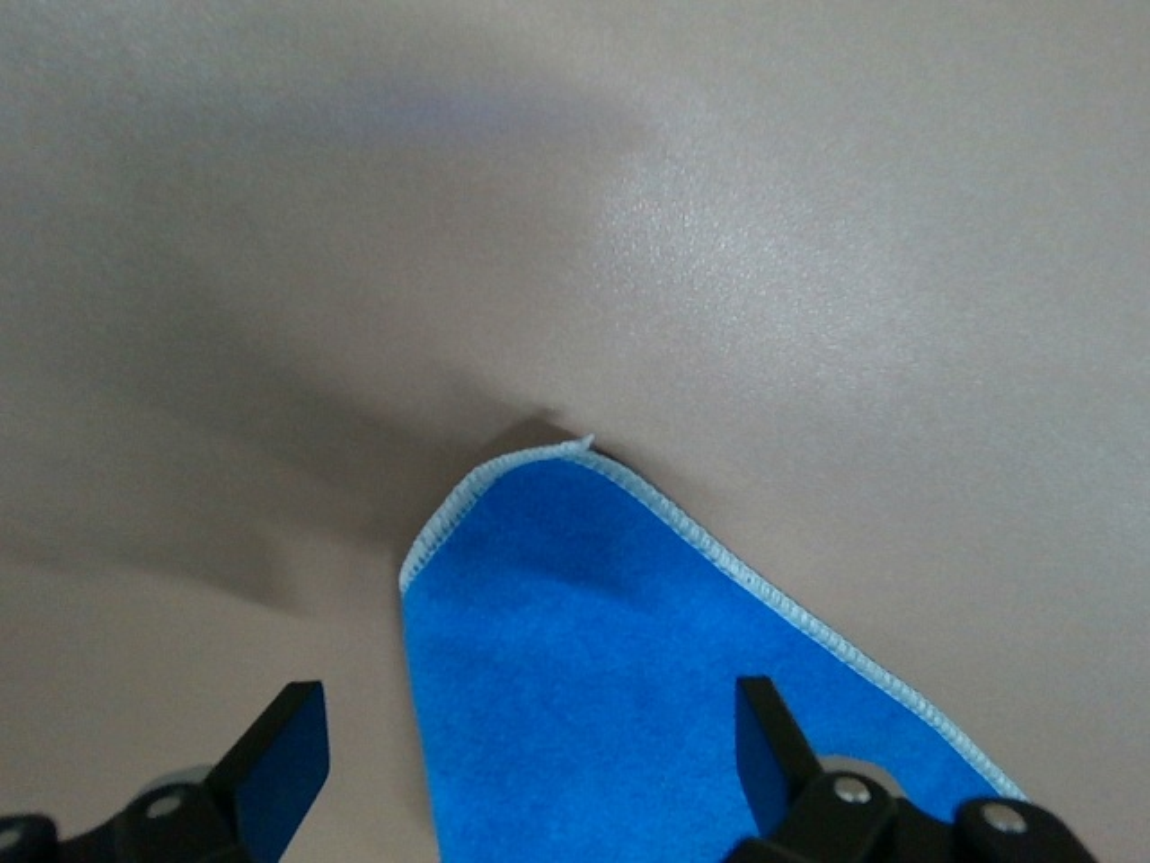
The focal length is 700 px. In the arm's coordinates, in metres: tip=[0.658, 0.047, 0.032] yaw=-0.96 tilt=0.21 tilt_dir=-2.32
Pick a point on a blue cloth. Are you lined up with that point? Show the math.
Blue cloth: pixel (581, 624)
Where the gripper would land: (534, 618)
Error right in the image ≈ 0.012 m
Error up in the image ≈ -0.004 m
Image right, in the arm's axes = (cos(yaw), sin(yaw)) = (cos(-0.96), sin(-0.96)) = (0.574, -0.819)
Image up, in the arm's axes = (-sin(yaw), cos(yaw)) = (0.819, 0.574)
Move = error right × image right + error up × image up = 0.012 × (0.574, -0.819) + (-0.004) × (0.819, 0.574) = (0.004, -0.012) m
Target = tip + move = (0.658, 0.047) + (0.004, -0.012) = (0.662, 0.035) m
Distance to move = √(0.004² + (-0.012)²) = 0.013 m
Lined up (within 0.02 m)? 0.013 < 0.02, so yes
